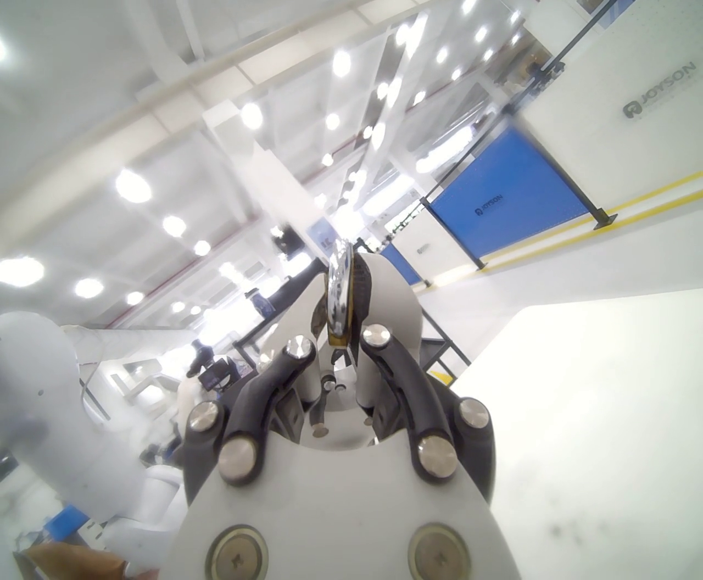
- So how far is the spot at pixel (347, 79) from the spot at pixel (508, 32)?
A) 20.3 feet B) 13.2 feet C) 31.4 feet
- B
- checking depth order, the spot at pixel (77, 194) or the spot at pixel (452, 281) nearer the camera?
A) the spot at pixel (452, 281) B) the spot at pixel (77, 194)
- B
- Estimate depth: the spot at pixel (180, 96).
A) 9.6 feet B) 6.7 feet C) 4.6 feet D) 3.2 feet
- A
- Can you tell how far the spot at pixel (337, 35) is from the camera?
A) 39.0 feet B) 74.0 feet C) 20.6 feet D) 10.9 feet
- D
- camera distance: the spot at pixel (347, 79) less than the spot at pixel (508, 32)?
A) Yes B) No
- A
- What's the distance from my viewpoint to the spot at pixel (542, 257)?
A) 7.5 feet B) 3.7 feet
- A
- How far is the spot at pixel (452, 281) away from the spot at pixel (337, 35)?
A) 12.1 feet B) 7.2 feet
- A
